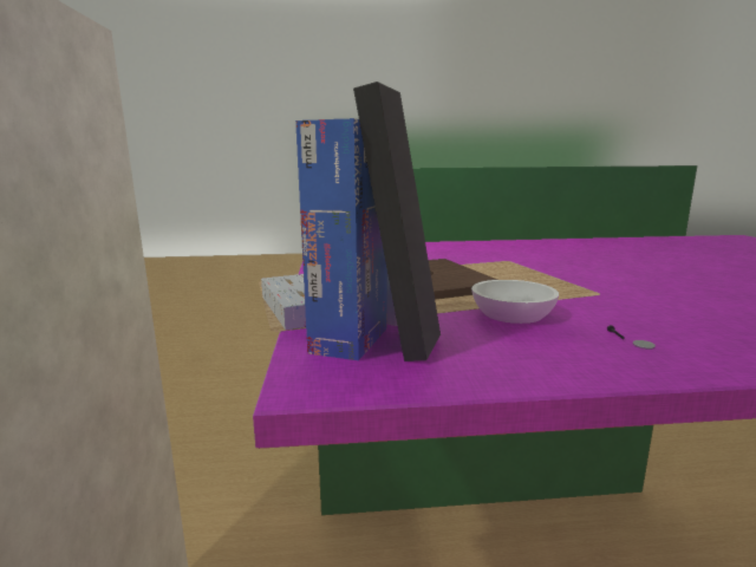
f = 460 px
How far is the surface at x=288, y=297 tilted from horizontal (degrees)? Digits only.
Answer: 0
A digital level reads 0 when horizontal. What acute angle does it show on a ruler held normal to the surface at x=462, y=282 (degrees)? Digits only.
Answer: 88
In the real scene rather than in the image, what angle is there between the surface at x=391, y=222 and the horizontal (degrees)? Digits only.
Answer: 90
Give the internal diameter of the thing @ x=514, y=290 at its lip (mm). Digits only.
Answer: 84
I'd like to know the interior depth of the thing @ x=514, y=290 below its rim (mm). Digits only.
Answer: 22
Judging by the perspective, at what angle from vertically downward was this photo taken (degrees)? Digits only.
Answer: 75
